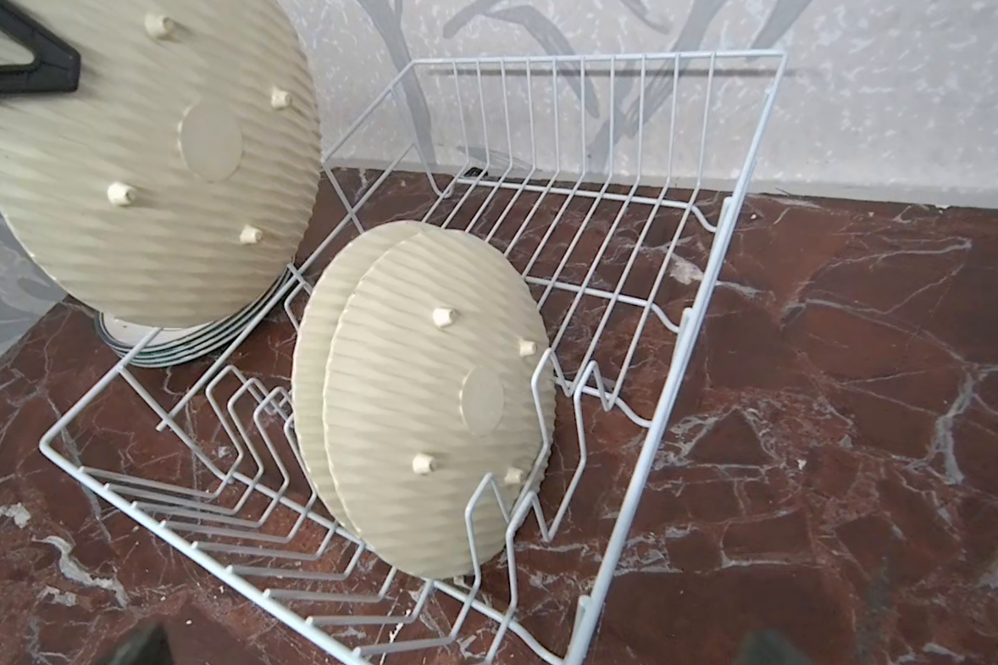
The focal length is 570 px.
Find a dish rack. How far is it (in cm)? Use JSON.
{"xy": [587, 159], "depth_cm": 59.4}
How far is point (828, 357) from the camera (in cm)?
37.7
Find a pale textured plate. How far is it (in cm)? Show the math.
Pixel: (169, 124)
Opposite edges: (40, 96), (319, 153)
Apparent span = sqrt((319 - 40)**2 + (153 - 96)**2) = 285 px
Physical span ~ 13.2 cm
Distance = focal length * physical span / apparent span = 570 * 13.2 / 285 = 26.4 cm
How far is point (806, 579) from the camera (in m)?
0.300
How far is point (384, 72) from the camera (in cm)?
64.4
